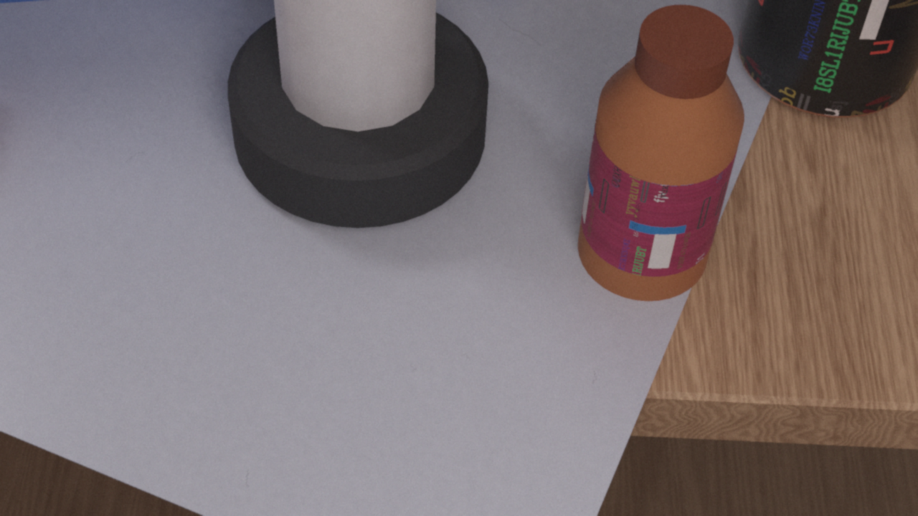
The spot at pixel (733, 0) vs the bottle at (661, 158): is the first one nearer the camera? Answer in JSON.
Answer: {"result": false}
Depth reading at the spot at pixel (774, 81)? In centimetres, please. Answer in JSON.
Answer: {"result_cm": 58.8}
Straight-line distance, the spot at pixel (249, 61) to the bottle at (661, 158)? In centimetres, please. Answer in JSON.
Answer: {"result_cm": 17.2}
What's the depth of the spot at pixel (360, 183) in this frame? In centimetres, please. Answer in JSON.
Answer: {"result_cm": 52.6}
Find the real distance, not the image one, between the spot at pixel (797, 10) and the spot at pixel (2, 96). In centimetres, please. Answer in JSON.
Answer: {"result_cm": 31.7}
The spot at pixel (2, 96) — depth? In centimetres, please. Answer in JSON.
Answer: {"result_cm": 58.8}
